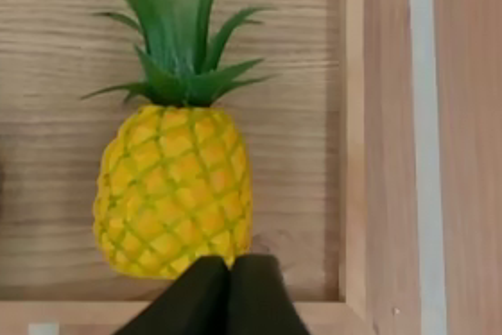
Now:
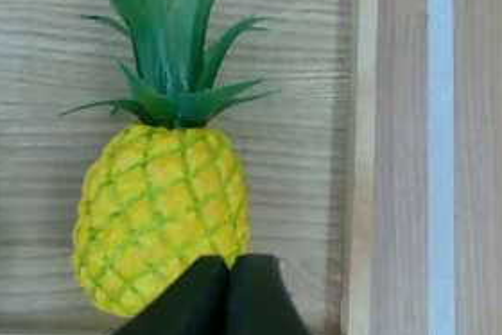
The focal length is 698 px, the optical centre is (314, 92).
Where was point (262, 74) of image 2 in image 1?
[261, 59]
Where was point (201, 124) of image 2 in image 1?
[207, 104]
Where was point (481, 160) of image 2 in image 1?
[464, 139]
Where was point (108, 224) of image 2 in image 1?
[126, 192]
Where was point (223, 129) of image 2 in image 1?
[226, 111]
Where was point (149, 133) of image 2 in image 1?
[160, 111]
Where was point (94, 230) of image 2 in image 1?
[113, 198]
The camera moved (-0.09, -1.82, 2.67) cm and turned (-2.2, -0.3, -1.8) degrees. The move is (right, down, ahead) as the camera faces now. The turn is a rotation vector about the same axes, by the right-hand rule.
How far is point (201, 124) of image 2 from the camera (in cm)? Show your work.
In image 1: (207, 104)
Lens distortion: small
With the camera's turn undone = (207, 104) rotated by (2.2, 0.3, 1.8) degrees = (211, 74)
Disparity in y = 74 - 124 = -50 px
Pixels from centre = 74 - 92 = -18 px
Depth = (focal length * move down - pixels from centre * move ahead) / disparity = (698 * (-1.82) - (-18) * 2.67) / (-50) = (-1270.36 - (-48.06)) / (-50) = -1222.3 / (-50) = 24.4 cm
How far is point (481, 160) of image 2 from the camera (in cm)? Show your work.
In image 1: (464, 139)
Lens distortion: small
With the camera's turn undone = (464, 139) rotated by (2.2, 0.3, 1.8) degrees = (466, 117)
Disparity in y = 117 - 160 = -43 px
Pixels from centre = 117 - 92 = 25 px
Depth = (focal length * move down - pixels from centre * move ahead) / disparity = (698 * (-1.82) - 25 * 2.67) / (-43) = (-1270.36 - 66.75) / (-43) = -1337.11 / (-43) = 31.1 cm
